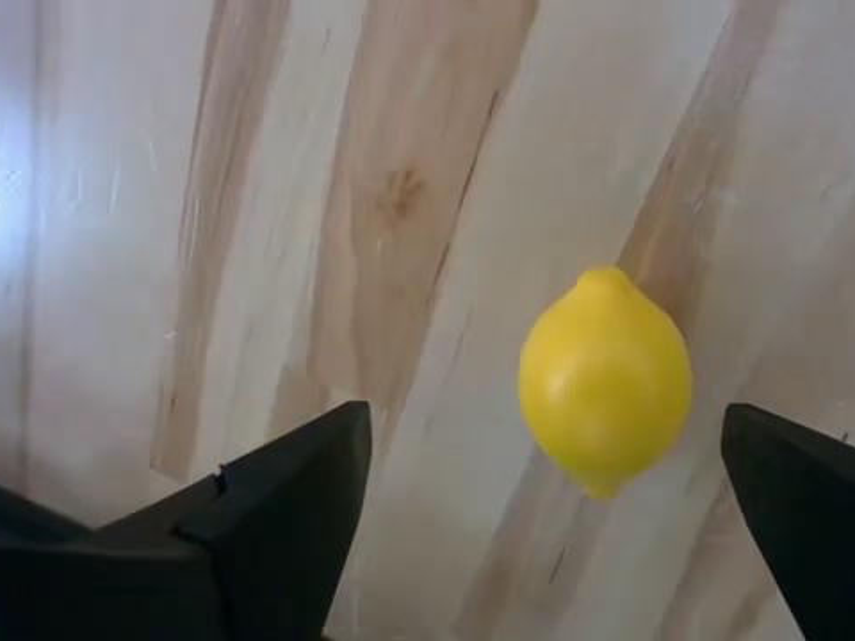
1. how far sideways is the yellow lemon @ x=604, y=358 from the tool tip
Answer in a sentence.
The arm's lateral step to align the jaws with the yellow lemon @ x=604, y=358 is 1.5 cm right.
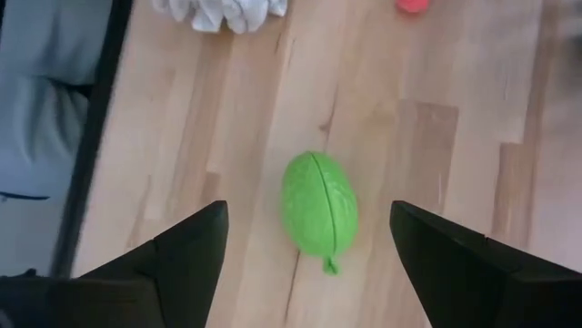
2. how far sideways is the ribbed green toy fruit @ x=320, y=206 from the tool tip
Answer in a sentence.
The arm's lateral step to align the jaws with the ribbed green toy fruit @ x=320, y=206 is 1.3 cm right.
